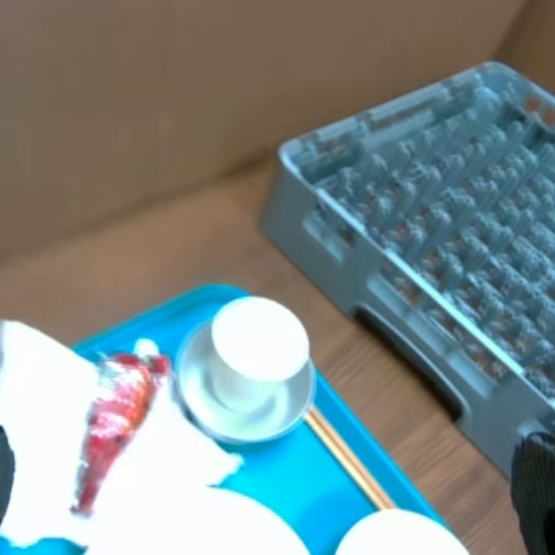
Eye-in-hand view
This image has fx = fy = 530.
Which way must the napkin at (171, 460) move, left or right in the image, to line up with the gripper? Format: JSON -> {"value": "right"}
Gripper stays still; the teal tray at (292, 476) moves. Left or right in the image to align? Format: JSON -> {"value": "left"}
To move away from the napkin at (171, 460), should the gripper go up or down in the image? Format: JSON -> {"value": "up"}
